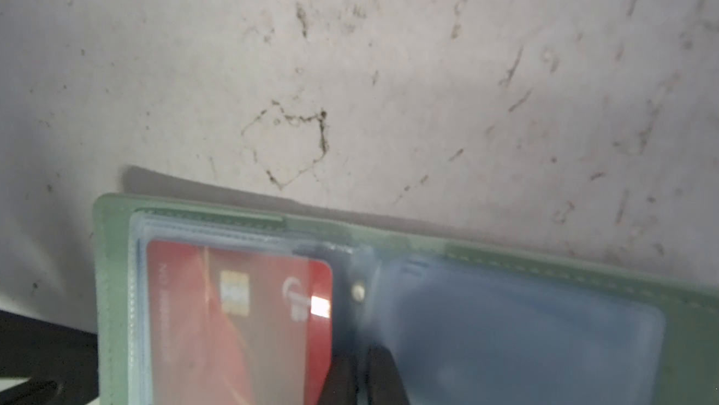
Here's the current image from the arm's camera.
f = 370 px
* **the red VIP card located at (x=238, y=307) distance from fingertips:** 3.8 cm
